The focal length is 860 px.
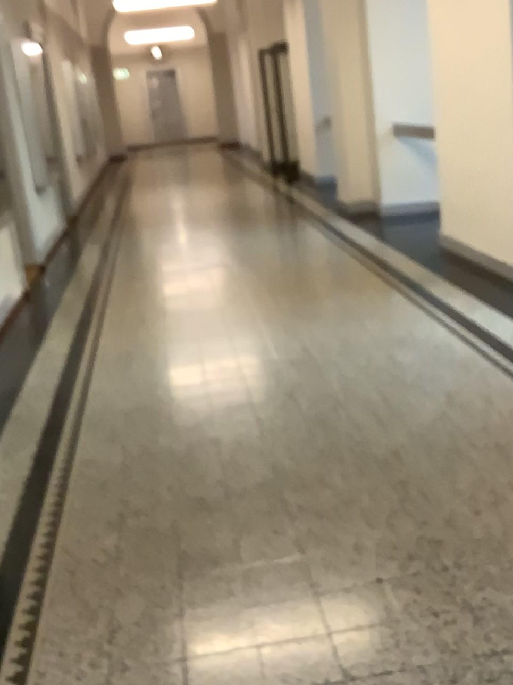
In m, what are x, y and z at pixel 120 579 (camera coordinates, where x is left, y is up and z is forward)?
(0.43, -0.75, 2.82)

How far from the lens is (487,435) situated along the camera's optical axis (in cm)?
351

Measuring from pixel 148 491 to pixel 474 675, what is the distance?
1538 mm

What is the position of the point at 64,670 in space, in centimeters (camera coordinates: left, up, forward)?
(52, -88, 242)

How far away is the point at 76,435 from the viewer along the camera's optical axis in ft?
13.2

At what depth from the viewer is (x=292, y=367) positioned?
4556 millimetres

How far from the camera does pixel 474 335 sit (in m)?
4.71

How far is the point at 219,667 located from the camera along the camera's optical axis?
7.71 ft

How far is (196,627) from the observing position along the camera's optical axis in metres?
2.53

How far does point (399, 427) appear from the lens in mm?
3694

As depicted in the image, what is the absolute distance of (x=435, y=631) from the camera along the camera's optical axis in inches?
93.8

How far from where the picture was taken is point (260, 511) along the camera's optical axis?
3138 millimetres

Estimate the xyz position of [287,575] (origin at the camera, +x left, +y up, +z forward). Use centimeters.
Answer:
(-10, -71, 273)
